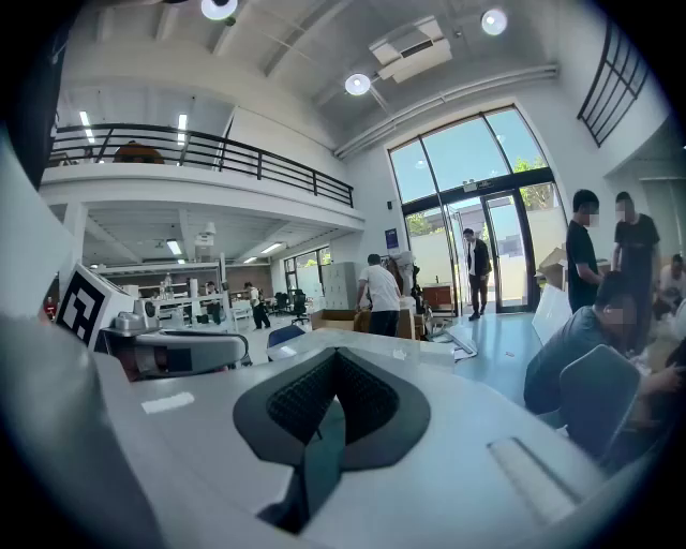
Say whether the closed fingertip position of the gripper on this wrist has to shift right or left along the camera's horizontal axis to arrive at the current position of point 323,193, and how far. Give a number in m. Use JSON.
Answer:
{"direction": "left", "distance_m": 0.398}

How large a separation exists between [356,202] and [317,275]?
111.62 inches

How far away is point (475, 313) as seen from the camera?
263.4 cm

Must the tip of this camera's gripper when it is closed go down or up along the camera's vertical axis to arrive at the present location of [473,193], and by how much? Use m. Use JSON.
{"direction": "up", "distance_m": 1.603}

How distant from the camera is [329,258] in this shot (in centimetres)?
539.3

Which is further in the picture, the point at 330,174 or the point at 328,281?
the point at 328,281

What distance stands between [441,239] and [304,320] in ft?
15.59

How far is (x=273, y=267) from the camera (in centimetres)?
606.9

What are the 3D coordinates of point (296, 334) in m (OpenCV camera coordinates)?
(-0.395, 0.564, 1.356)

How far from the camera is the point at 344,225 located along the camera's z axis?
358.2 centimetres

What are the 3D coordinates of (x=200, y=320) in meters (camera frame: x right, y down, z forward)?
(-2.053, 0.731, 1.891)

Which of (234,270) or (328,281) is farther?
(234,270)

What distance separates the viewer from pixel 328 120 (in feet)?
11.49

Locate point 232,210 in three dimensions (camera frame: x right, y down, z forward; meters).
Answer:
(-1.552, -0.850, 1.987)

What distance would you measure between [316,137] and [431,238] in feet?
12.37

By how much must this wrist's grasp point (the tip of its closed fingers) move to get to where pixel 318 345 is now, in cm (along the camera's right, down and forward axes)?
(-15.1, 48.7, 98.8)

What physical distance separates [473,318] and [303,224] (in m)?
4.27

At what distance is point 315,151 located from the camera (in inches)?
138.86

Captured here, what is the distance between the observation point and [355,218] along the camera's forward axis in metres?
3.90

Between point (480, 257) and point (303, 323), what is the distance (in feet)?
16.96

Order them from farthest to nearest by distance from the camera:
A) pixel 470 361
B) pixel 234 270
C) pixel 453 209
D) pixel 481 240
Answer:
1. pixel 234 270
2. pixel 453 209
3. pixel 481 240
4. pixel 470 361

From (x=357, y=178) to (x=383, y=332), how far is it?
13.347 feet

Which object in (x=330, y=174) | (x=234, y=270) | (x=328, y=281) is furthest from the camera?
(x=234, y=270)

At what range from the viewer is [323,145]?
3743mm

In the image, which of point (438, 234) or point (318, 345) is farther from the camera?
point (438, 234)

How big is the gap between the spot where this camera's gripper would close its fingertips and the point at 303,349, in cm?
111.2

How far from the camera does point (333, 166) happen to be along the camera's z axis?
3.96 meters
